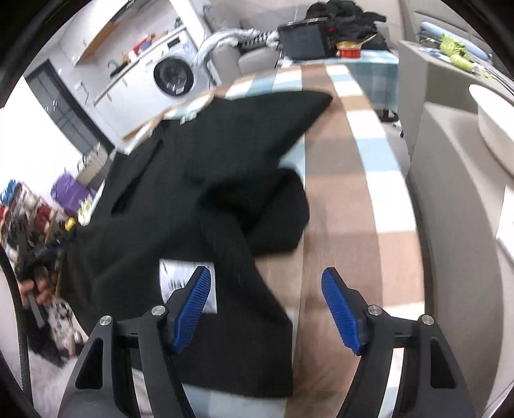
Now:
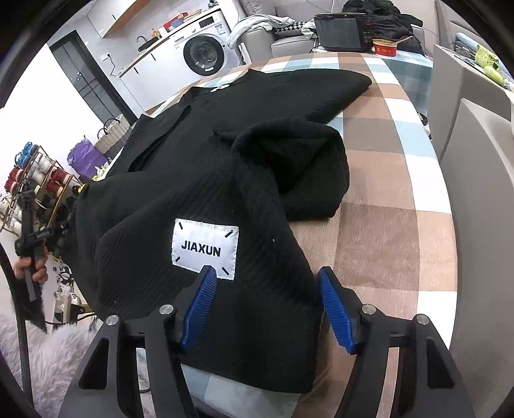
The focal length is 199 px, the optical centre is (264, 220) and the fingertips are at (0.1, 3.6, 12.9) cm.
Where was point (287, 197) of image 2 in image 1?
[251, 235]
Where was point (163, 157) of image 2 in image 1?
[142, 198]
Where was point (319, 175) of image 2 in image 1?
[280, 212]
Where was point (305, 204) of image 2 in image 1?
[268, 239]
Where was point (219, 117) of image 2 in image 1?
[189, 154]
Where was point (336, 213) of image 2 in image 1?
[299, 243]
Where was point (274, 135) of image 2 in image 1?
[233, 179]
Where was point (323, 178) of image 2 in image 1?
[283, 214]
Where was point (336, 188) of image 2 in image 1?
[296, 222]
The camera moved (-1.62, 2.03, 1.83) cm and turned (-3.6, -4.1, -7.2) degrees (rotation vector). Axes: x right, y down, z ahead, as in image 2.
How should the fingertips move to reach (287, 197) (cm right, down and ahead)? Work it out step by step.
Match in image 1: (251, 235)
Lens distortion: small
With the camera's turn undone = (251, 235) rotated by (3.6, 4.1, 7.2) degrees = (264, 222)
Parallax in y = 222 − 197 = 25 px
Pixels from centre = 222 − 220 = 2 px
Depth = (focal length × move down − pixels from centre × move ahead) ÷ parallax = (199 × 2.03 − 2 × 1.83) ÷ 25 = (403.97 − 3.66) ÷ 25 = 400.31 ÷ 25 = 16.0 cm
Right of the camera = (x − centre x) × depth ÷ focal length = (287 − 264) × 16.0 ÷ 199 = 1.8 cm
Down from the camera = (y − centre y) × depth ÷ focal length = (197 − 220) × 16.0 ÷ 199 = -1.8 cm
From the fingertips = (right, down, depth) − fingertips = (1.8, -1.8, 16.0) − (0.1, 3.6, 12.9) = (1.7, -5.4, 3.1) cm
Between the fingers? no
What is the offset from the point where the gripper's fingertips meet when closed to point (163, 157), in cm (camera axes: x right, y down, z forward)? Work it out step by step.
Match in image 1: (142, 198)
Lens distortion: too large to triangulate
Depth by eye ≈ 28.1 cm
Right of the camera ≈ -16.5 cm
Down from the camera ≈ -10.2 cm
From the fingertips = (right, down, depth) − fingertips = (-16.5, -10.2, 28.1) − (0.1, 3.6, 12.9) = (-16.6, -13.8, 15.2) cm
Between the fingers? no
